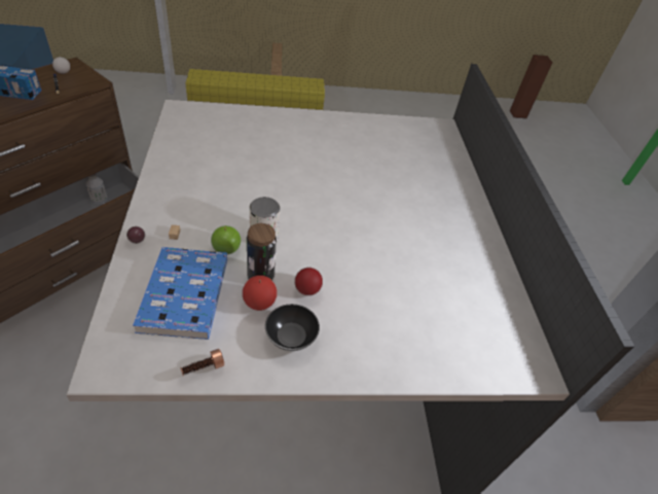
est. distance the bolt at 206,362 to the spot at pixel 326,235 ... 47.6 centimeters
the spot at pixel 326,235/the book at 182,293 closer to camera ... the book at 182,293
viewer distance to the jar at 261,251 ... 105.0 centimeters
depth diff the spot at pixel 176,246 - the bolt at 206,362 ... 23.5 centimeters
